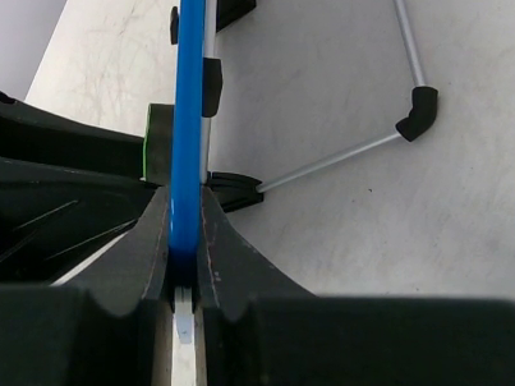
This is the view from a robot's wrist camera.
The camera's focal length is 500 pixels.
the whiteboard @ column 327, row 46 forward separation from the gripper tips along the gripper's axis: 14.5cm
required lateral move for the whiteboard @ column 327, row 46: right
